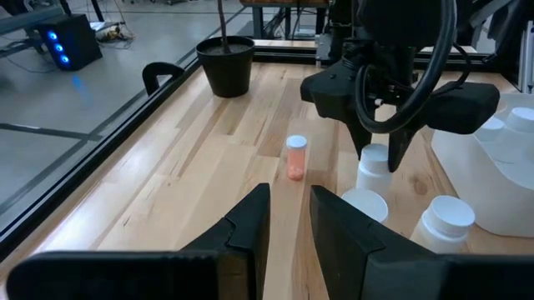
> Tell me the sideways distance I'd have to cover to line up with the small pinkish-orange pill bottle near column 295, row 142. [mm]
right: 23 mm
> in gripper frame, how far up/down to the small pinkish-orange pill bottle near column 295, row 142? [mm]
down: 51 mm
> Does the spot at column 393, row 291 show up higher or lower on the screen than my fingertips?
lower
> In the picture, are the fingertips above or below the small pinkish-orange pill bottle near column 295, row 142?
below
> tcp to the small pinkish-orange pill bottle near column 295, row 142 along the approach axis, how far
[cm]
23.3 cm
